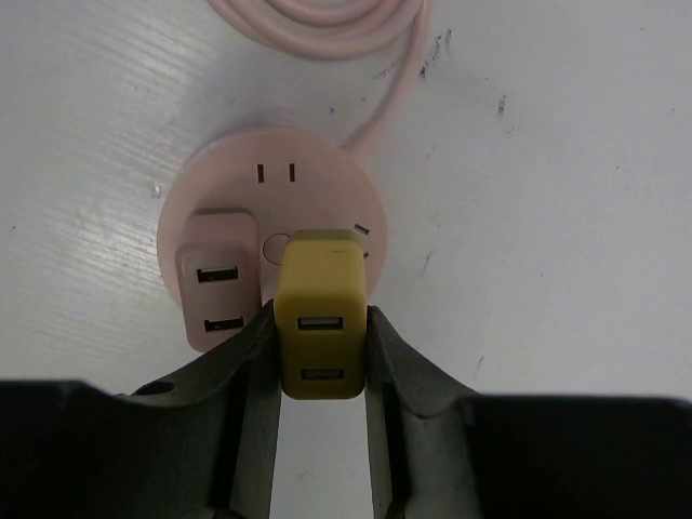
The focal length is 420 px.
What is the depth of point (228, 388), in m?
0.075
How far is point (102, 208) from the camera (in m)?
0.185
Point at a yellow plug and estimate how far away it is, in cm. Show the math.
Location: (320, 303)
Edge pixels: (275, 314), (366, 314)
Size in pixels = 366 − 275 = 91 px
Physical size ≈ 2.6 cm
Distance from the camera = focal length × physical size / size in pixels = 420 × 2.6 / 91 = 12.0 cm
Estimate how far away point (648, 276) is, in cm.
28.2
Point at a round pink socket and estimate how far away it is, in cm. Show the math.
Location: (296, 183)
Edge pixels: (262, 127), (275, 282)
Size in pixels = √((275 − 262)² + (282 − 127)²) = 156 px
Physical size ≈ 5.7 cm
Distance from the camera = focal length × physical size / size in pixels = 420 × 5.7 / 156 = 15.3 cm
